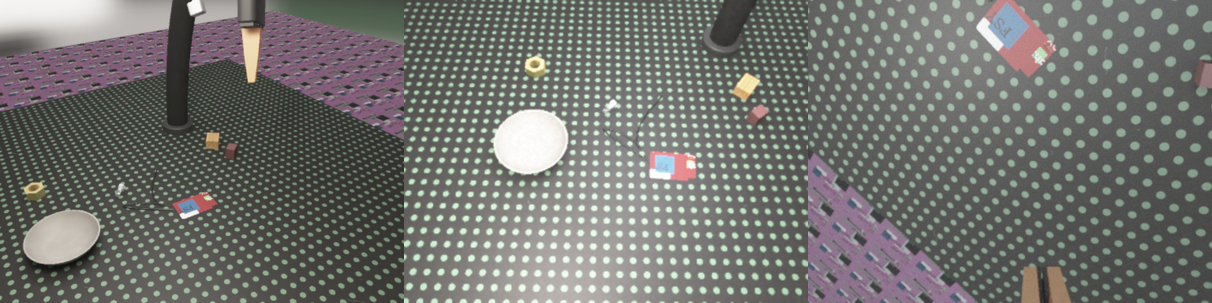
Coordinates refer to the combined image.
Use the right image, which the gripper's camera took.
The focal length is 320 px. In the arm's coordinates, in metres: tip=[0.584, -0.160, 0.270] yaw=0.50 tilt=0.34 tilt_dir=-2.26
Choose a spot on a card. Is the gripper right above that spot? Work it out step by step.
Card: pixel (1015, 36)
Spot straight below the gripper: (1096, 118)
Offset right in the picture ≈ -0.100 m
Offset up in the picture ≈ 0.088 m
Picture right, in the arm's axes = (cos(yaw), sin(yaw)) = (cos(0.50), sin(0.50)) = (0.878, 0.479)
Picture up, in the arm's axes = (-sin(yaw), cos(yaw)) = (-0.479, 0.878)
Move = offset right · picture right + offset up · picture up = -0.100 · (0.878, 0.479) + 0.088 · (-0.479, 0.878) = (-0.130, 0.029) m
Goal = tip + move = (0.584, -0.160) + (-0.130, 0.029) = (0.454, -0.131) m
Distance to move = √((-0.130)² + 0.029²) = 0.133 m
Lined up (within 0.02 m)? 0.133 ≥ 0.02, so no
